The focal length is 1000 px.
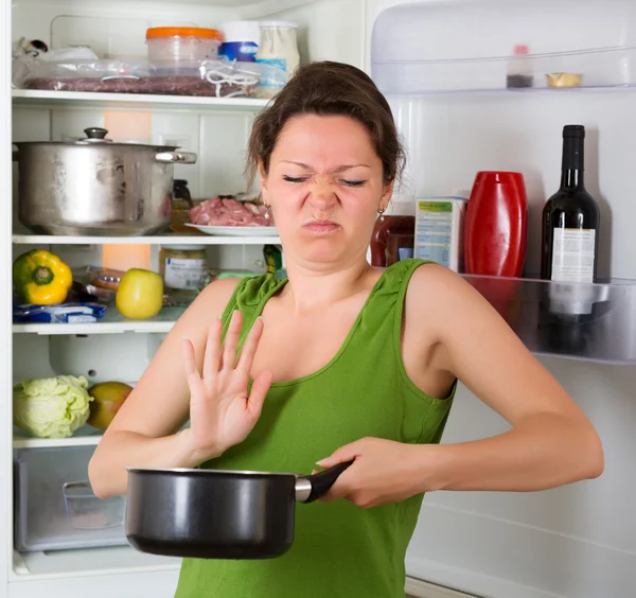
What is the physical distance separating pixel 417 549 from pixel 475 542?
0.48ft

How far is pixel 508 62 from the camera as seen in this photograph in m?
1.74

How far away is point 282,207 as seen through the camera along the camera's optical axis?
1021mm

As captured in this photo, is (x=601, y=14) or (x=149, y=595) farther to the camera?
(x=149, y=595)

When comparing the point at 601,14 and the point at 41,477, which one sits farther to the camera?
the point at 41,477

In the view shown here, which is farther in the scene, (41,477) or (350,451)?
(41,477)

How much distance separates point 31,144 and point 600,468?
153 centimetres

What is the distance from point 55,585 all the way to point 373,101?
1496 mm

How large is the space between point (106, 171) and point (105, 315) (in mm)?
356

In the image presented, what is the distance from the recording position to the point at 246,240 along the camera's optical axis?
88.1 inches

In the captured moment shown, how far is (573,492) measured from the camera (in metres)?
1.81

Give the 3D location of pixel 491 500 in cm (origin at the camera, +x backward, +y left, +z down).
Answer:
(-194, -34, 39)

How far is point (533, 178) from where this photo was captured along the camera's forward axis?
1.78 m

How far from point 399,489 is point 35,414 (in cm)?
145

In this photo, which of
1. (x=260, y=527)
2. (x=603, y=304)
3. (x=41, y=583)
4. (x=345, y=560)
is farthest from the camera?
(x=41, y=583)

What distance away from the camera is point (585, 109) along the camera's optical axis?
1.69 metres

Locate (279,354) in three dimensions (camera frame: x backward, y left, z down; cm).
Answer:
(-104, 4, 6)

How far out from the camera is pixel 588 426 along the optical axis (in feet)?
2.87

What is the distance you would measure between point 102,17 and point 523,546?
5.07 ft

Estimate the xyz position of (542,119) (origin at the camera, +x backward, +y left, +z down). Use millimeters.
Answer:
(-1757, -394, -315)

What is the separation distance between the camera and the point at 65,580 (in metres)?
2.13

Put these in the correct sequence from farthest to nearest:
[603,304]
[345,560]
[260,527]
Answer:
[603,304]
[345,560]
[260,527]

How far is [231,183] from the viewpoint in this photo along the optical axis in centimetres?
254
